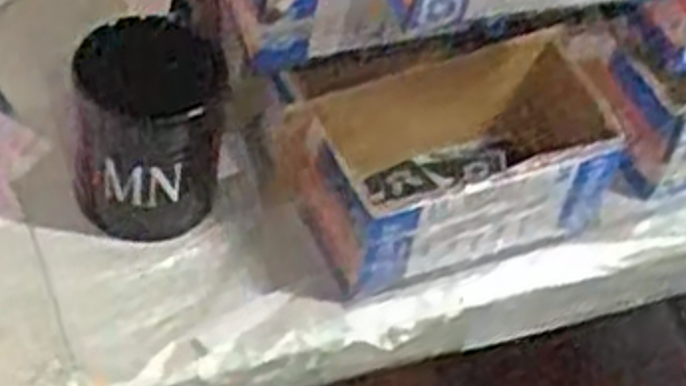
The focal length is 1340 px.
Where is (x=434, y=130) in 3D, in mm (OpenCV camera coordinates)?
(53, -36, 789)

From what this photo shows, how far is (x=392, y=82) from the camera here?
0.761m

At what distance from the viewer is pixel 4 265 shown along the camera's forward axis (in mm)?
720

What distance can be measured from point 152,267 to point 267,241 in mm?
66

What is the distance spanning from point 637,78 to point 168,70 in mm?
287

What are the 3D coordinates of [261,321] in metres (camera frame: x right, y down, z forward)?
(-0.043, 0.068, 0.713)

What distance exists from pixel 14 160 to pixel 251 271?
6.25 inches

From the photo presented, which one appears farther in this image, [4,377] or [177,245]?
[177,245]

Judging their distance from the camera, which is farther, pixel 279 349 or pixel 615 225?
pixel 615 225

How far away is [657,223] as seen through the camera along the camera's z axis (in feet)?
2.651

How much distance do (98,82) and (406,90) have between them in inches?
6.95

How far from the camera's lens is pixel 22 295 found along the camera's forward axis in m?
0.705

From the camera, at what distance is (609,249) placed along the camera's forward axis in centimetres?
79.0

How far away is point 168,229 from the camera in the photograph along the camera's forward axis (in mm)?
756

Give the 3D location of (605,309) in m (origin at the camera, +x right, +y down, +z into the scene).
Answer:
(0.153, 0.068, 0.800)

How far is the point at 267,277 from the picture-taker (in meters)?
0.731

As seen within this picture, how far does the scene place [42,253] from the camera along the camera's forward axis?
28.60 inches

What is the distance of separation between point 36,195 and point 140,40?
11.4cm

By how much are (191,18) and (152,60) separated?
62 millimetres

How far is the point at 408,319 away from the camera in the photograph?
73.9 centimetres

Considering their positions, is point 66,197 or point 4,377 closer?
point 4,377
